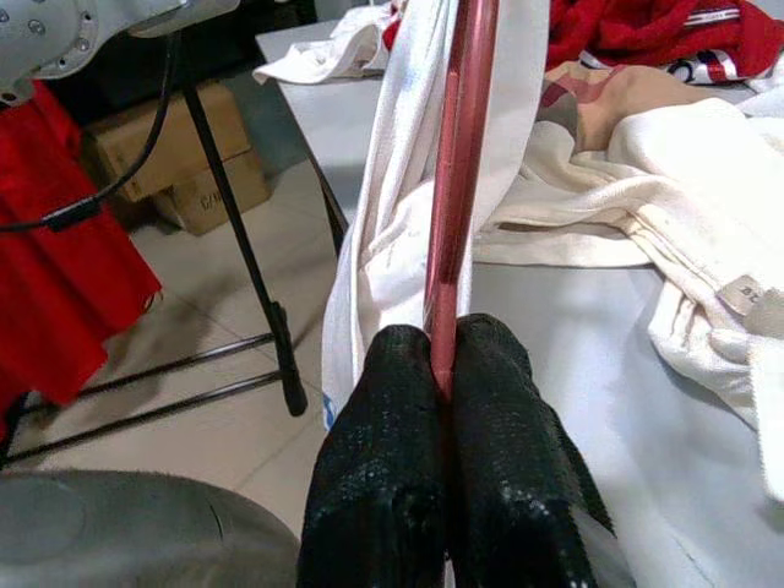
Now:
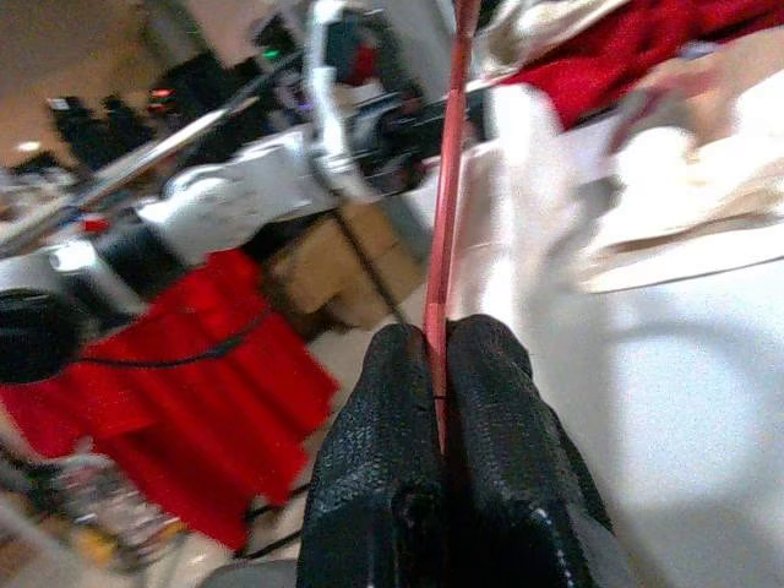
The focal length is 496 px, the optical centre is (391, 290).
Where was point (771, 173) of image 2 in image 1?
[631, 194]
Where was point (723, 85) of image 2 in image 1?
[606, 103]
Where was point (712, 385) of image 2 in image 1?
[562, 364]
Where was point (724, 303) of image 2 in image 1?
[579, 296]
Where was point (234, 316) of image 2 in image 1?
[38, 185]
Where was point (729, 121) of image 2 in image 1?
[604, 137]
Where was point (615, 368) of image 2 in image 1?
hidden
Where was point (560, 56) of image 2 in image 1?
hidden
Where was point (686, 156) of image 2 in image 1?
[567, 157]
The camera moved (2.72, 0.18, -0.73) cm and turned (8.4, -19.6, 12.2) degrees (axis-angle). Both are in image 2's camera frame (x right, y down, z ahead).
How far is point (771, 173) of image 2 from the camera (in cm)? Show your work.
In image 1: (631, 194)
Lens distortion: small
Without the rotation = (631, 194) rotated by (-8.4, 19.6, -12.2) degrees = (853, 172)
Shift in x = 853 - 771 = 82 px
Pixels from centre = 853 - 391 = 462 px
Depth = (focal length * move right - pixels from centre * move ahead) / shift = (496 * 2.72 - 462 * (-0.73)) / 82 = (1349.12 - (-337.26)) / 82 = 1686.38 / 82 = 20.6 cm
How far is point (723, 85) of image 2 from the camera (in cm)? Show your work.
In image 1: (606, 103)
Lens distortion: small
Without the rotation = (606, 103) rotated by (-8.4, 19.6, -12.2) degrees = (781, 84)
Shift in x = 781 - 723 = 58 px
Pixels from centre = 781 - 391 = 390 px
Depth = (focal length * move right - pixels from centre * move ahead) / shift = (496 * 2.72 - 390 * (-0.73)) / 58 = (1349.12 - (-284.7)) / 58 = 1633.82 / 58 = 28.2 cm
